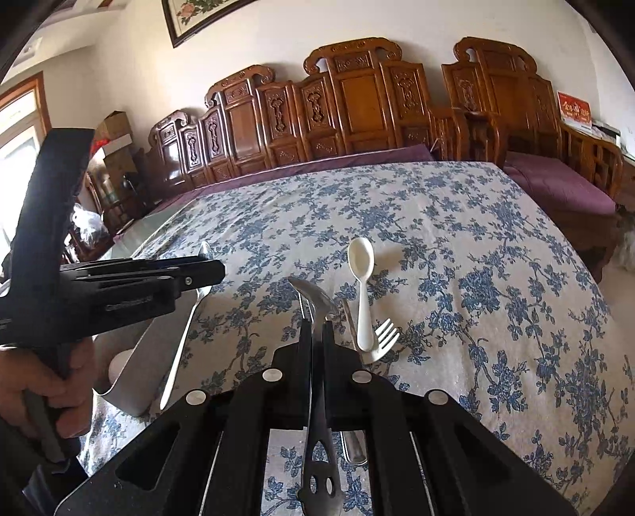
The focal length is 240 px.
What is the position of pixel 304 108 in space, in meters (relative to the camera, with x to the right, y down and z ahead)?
(-0.061, -0.856, 1.110)

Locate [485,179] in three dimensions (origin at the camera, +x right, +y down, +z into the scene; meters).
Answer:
(0.370, -0.192, 0.413)

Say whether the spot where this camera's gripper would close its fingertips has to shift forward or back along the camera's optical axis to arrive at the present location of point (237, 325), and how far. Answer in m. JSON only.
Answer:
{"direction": "forward", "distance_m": 0.141}

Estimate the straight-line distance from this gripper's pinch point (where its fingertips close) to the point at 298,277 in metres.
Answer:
0.187

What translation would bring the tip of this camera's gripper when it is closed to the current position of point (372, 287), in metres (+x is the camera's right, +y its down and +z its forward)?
(0.062, -0.015, 0.138)

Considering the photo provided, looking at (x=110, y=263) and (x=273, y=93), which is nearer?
(x=110, y=263)

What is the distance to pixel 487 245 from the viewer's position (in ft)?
0.874

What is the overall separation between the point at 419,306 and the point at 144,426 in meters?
0.326

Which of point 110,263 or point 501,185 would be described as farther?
point 501,185

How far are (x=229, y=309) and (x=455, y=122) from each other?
0.725 metres

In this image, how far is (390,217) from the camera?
1.216 ft

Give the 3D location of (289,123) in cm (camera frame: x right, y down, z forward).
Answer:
(-14.8, -79.4, 117.5)

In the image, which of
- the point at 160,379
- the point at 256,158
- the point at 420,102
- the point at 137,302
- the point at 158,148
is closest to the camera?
the point at 137,302

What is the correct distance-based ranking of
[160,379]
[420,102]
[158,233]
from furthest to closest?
[420,102] > [158,233] > [160,379]

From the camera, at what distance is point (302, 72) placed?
1039 mm

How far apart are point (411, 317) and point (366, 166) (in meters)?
0.481

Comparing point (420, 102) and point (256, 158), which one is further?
point (256, 158)

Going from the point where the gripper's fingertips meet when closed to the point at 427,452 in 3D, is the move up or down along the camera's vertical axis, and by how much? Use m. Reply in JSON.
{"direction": "down", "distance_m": 0.019}

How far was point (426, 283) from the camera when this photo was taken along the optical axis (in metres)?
0.251

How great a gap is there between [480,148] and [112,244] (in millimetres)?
2249

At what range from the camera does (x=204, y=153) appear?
141.1 centimetres

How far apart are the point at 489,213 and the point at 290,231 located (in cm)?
34.1

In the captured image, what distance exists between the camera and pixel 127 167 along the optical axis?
58.32 inches

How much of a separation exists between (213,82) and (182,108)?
0.336 metres

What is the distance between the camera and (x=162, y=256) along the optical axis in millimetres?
487

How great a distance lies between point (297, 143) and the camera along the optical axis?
1.215 m

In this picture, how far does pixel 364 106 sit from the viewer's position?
3.343 feet
